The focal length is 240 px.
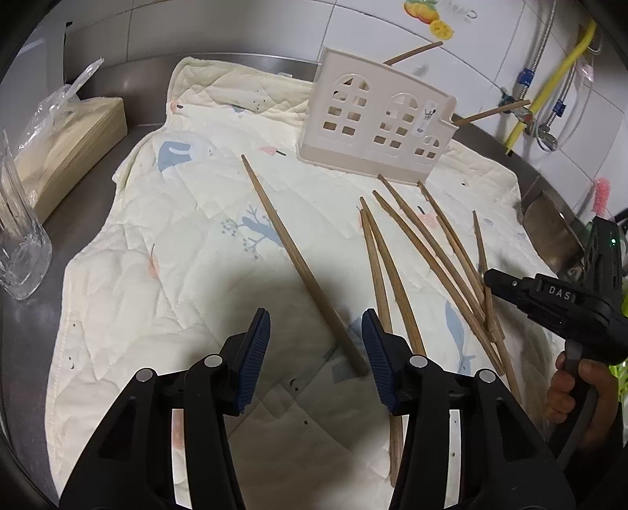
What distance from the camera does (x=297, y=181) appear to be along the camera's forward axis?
0.811 ft

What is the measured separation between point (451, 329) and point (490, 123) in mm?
466

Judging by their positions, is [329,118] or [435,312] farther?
[329,118]

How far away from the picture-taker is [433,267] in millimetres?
213

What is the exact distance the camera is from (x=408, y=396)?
6.0cm

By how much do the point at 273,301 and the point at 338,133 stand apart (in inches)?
7.91

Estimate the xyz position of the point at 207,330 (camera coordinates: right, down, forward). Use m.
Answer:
(-0.066, 0.047, 0.130)

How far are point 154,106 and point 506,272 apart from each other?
22.83 inches

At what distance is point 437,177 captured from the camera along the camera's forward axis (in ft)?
1.21

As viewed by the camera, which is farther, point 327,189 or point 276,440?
point 327,189

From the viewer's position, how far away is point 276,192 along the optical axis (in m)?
0.23

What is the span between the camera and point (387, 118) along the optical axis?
23.4 centimetres

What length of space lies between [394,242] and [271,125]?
0.770 feet

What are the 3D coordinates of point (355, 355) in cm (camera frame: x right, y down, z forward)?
(2.5, 6.5, 14.4)

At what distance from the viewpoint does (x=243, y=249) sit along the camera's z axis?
17.6cm

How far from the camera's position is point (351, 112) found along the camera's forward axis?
23.0 cm

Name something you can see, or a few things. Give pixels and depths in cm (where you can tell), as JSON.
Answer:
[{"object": "steel counter", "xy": [28, 353]}, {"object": "clear glass", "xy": [22, 251]}, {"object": "cream plastic utensil holder", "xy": [373, 130], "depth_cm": 24.6}, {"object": "quilted cloth", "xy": [157, 283], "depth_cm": 13.6}, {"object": "sink", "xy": [550, 228]}]

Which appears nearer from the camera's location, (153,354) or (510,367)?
(153,354)
